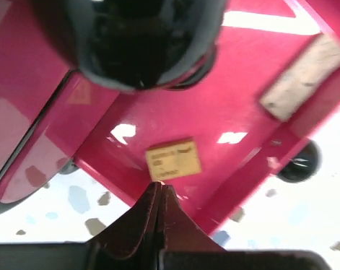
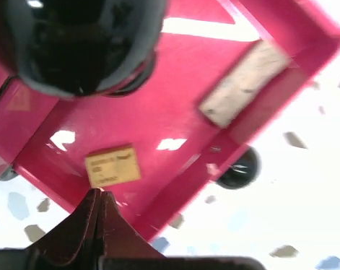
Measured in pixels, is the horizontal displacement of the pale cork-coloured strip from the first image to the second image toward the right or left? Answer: Left
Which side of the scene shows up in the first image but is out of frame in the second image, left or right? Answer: Left
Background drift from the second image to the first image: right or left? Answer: Right
